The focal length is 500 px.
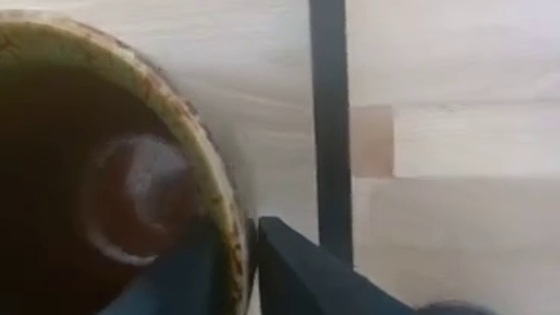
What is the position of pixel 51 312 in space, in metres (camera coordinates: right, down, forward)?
(-0.072, 0.050, 0.150)

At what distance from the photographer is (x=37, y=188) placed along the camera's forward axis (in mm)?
167

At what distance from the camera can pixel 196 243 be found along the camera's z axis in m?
0.08

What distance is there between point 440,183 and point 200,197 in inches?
7.86

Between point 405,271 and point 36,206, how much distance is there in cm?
25.8

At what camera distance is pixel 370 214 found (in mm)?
352

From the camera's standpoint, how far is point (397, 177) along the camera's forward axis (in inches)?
13.69

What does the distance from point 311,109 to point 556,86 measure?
0.667 ft

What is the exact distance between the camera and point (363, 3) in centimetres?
33.7

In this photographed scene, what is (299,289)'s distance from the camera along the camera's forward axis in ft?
0.25

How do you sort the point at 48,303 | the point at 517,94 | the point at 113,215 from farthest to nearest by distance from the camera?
the point at 517,94, the point at 113,215, the point at 48,303

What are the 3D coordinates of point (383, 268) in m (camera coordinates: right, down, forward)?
(0.068, 0.074, 0.355)

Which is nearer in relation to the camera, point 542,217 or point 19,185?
point 19,185

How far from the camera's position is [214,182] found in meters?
0.09

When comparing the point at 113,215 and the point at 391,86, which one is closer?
the point at 113,215

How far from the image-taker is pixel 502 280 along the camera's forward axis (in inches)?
13.76

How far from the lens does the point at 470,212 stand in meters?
0.35

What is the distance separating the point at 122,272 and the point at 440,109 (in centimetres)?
23.5

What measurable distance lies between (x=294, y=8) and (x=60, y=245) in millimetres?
127

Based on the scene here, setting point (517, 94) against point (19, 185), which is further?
point (517, 94)

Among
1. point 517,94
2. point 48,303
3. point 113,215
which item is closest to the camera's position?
point 48,303

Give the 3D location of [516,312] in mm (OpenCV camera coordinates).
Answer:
(149, 100, 351)

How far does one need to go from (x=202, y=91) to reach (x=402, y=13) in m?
0.18
